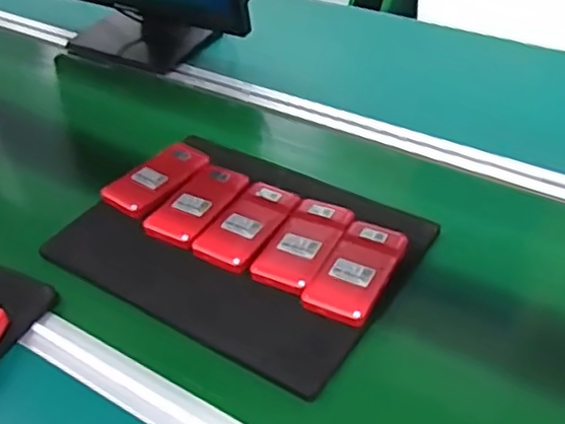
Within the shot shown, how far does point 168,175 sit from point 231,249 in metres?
0.149

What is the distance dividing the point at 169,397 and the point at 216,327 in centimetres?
7.9

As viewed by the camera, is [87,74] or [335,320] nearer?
[335,320]

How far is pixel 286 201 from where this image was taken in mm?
737

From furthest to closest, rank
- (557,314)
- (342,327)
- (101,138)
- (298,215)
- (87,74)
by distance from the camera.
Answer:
(557,314)
(101,138)
(87,74)
(298,215)
(342,327)

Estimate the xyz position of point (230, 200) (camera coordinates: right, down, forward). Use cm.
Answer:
(-5.7, -1.3, 75.3)

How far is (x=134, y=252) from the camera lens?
0.709 metres

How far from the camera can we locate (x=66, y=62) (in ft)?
4.009

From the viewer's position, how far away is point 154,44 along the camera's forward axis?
3.662 ft

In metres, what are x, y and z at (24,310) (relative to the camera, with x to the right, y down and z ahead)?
(-0.245, 0.094, 0.653)

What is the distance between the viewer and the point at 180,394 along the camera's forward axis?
0.663m

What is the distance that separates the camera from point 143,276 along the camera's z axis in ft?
2.287

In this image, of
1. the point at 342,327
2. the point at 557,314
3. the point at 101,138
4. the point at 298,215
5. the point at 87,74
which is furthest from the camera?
the point at 557,314

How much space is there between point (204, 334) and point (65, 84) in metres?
0.778

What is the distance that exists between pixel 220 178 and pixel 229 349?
0.713 ft

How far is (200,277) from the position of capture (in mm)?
679

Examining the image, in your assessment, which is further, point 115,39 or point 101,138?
point 101,138

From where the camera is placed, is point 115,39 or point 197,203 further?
point 115,39

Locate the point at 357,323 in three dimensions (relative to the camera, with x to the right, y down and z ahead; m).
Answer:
(0.067, 0.099, 0.608)

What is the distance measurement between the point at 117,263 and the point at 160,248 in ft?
0.159

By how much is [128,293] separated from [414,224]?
1.007 ft

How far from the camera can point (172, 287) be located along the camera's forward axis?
68.6 centimetres

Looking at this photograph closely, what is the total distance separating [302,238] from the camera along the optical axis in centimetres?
68.8
